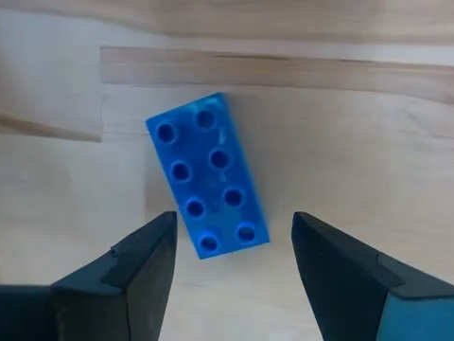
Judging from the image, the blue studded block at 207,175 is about 6 centimeters long.
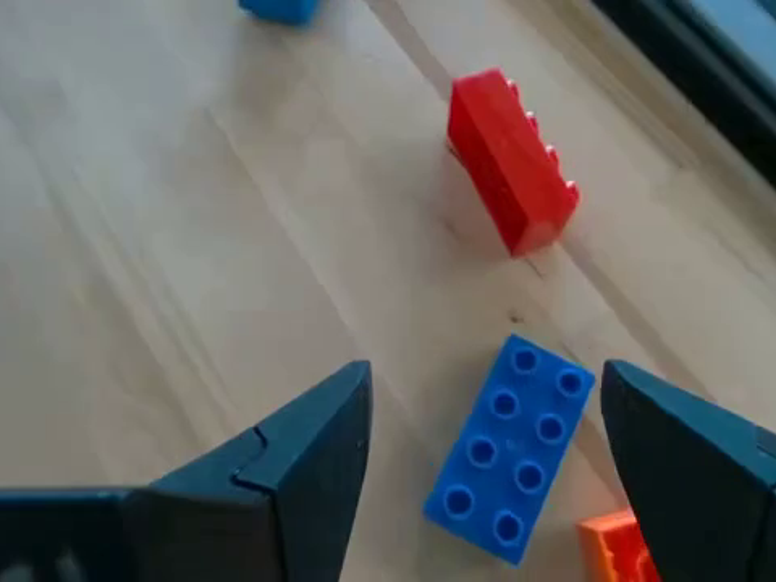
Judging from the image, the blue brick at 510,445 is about 6 centimeters long.
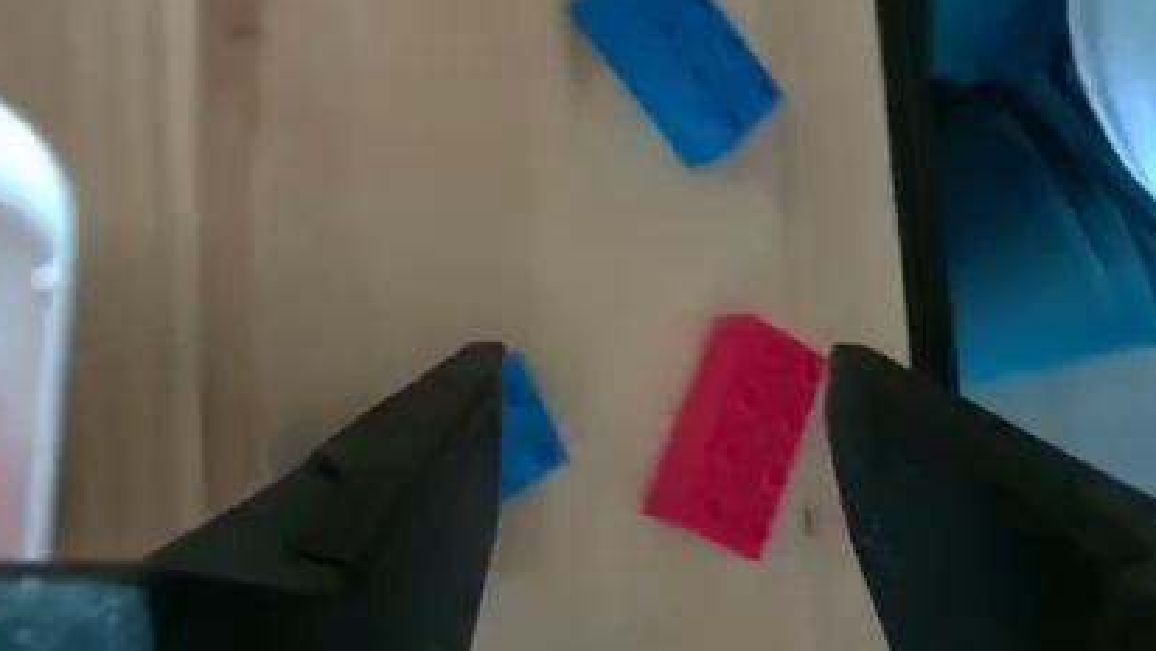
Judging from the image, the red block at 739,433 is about 7 centimeters long.
